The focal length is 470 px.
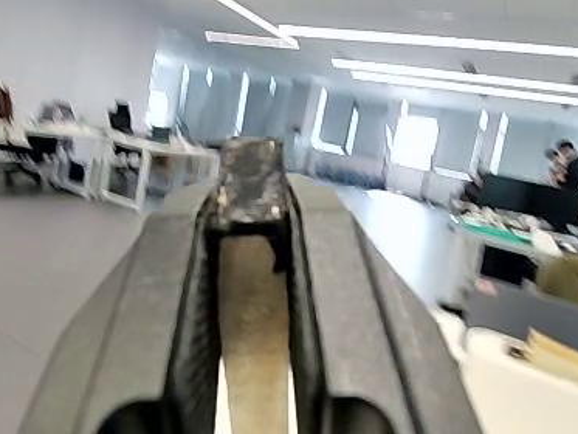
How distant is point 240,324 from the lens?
8.2 cm

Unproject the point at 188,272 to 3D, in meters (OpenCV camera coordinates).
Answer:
(-0.014, 0.008, 0.066)

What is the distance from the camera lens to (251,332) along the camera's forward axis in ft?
0.273

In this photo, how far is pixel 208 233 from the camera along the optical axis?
0.074m

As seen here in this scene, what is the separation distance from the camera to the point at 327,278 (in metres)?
0.064

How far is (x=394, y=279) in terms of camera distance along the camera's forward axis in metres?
0.065

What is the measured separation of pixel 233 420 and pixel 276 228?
1.73 inches

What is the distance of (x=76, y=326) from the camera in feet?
0.198

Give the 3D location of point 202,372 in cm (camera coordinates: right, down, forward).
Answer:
(-1.2, 2.1, 6.5)

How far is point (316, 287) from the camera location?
0.062 metres

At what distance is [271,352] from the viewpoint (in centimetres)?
8.6

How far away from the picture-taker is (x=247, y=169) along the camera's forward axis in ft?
0.282

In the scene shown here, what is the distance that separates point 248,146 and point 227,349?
0.039 meters

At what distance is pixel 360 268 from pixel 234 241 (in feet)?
0.068

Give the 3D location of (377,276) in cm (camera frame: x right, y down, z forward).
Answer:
(1.2, 0.8, 6.5)
